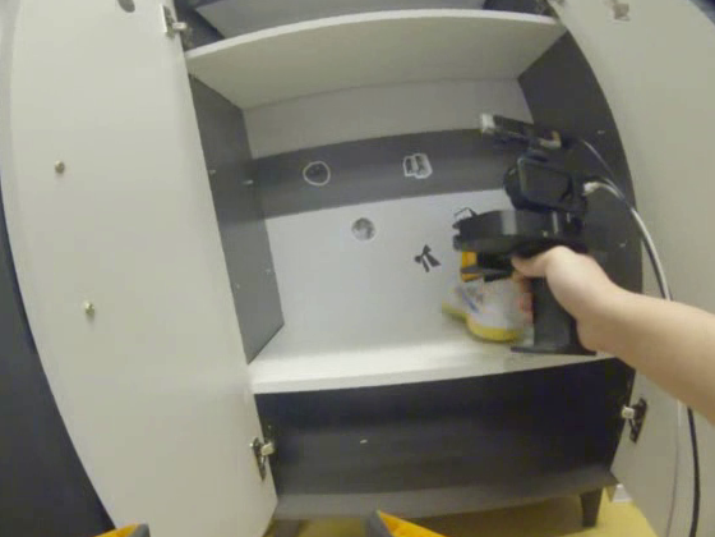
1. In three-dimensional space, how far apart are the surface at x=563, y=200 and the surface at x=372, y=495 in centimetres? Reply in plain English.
The direct distance between the surface at x=563, y=200 and the surface at x=372, y=495 works out to 44.0 centimeters.
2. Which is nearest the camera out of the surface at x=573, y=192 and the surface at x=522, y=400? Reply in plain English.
Comparing how far the surface at x=573, y=192 and the surface at x=522, y=400 are from the camera, the nearer is the surface at x=573, y=192.
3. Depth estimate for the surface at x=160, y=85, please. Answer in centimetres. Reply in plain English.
Seen from the camera, the surface at x=160, y=85 lies at a depth of 31.4 centimeters.
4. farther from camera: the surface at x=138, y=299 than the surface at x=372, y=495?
No.
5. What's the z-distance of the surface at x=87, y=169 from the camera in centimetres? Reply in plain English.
The surface at x=87, y=169 has a depth from the camera of 20.6 centimeters.
